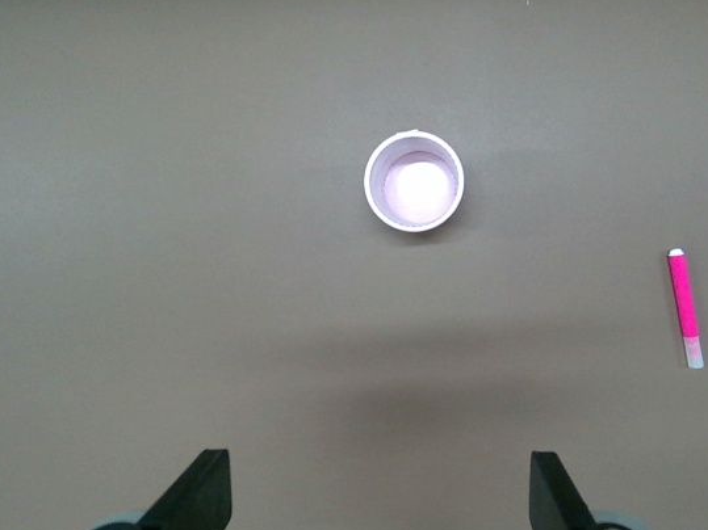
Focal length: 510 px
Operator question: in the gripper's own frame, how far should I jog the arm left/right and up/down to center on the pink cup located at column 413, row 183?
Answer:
Right 0.9cm and up 12.2cm.
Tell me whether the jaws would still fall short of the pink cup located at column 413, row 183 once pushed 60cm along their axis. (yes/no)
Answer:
No.
